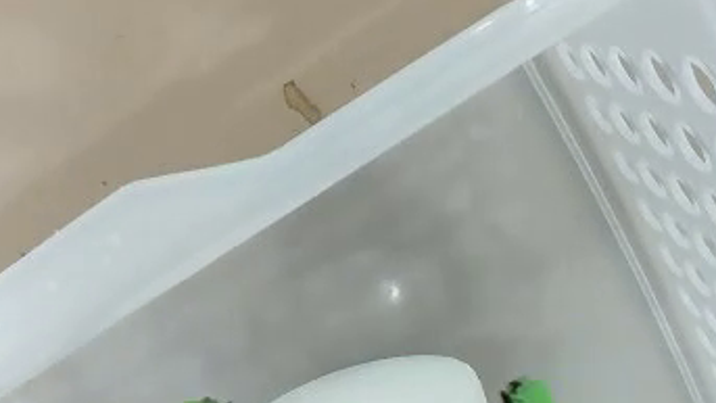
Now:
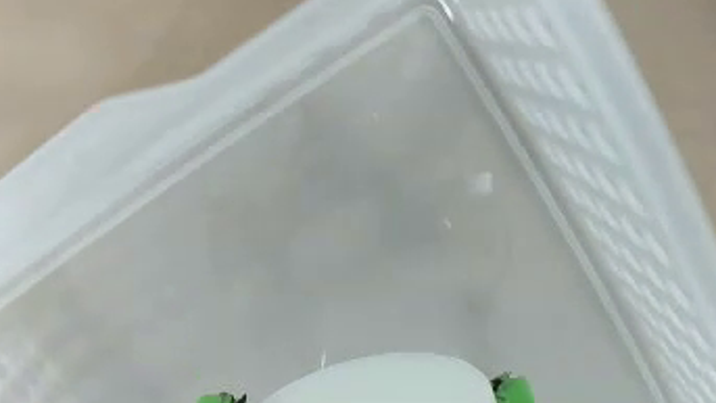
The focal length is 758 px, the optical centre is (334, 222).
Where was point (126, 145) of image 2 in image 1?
[161, 238]
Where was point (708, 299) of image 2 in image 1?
out of view
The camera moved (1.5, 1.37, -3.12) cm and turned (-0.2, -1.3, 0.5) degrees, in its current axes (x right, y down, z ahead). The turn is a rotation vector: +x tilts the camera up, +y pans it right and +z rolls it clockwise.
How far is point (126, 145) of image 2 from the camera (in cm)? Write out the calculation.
Match in image 1: (161, 238)
Lens distortion: small
Without the rotation = (161, 238) rotated by (0.2, 1.3, -0.5) degrees = (179, 237)
Disparity in y = 237 - 145 = 92 px
Pixels from centre = 237 - 222 = 15 px
Depth = (focal length * move down - pixels from centre * move ahead) / disparity = (758 * 1.37 - 15 * (-3.12)) / 92 = (1038.46 - (-46.8)) / 92 = 1085.26 / 92 = 11.8 cm
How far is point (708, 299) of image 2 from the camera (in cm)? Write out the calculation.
Match in image 1: out of view, so can't triangulate
Depth by eye: about 12.6 cm
